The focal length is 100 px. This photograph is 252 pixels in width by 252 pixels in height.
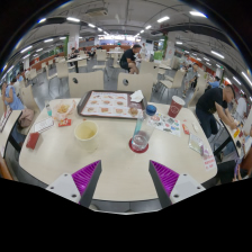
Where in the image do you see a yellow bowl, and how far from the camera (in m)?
(86,132), 0.382 m

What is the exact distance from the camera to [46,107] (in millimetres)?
436

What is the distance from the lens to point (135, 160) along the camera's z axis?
0.379 metres

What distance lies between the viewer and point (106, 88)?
8.333 ft

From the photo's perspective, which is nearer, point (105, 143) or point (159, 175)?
point (159, 175)

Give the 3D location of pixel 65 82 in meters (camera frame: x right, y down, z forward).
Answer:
(-2.114, -1.487, 2.688)

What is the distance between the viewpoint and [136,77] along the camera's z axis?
0.787 m

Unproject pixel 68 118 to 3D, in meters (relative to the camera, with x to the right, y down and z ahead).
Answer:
(-0.332, -0.038, 0.486)

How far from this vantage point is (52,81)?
286.1 cm

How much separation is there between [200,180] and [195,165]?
0.303ft

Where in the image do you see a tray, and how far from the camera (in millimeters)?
(109, 104), 602 millimeters

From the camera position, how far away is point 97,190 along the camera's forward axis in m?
0.276

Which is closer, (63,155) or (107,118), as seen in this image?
(63,155)

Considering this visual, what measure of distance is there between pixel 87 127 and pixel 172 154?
1.302 ft

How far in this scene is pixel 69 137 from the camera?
407 millimetres

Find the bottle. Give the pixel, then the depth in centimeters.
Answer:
(141,130), 30.7 centimeters

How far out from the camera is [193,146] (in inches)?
17.41

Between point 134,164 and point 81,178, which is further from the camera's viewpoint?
point 134,164

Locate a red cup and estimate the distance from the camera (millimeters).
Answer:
(175,107), 535 millimeters

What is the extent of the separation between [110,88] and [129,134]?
94.68 inches

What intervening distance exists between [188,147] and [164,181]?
0.462 meters
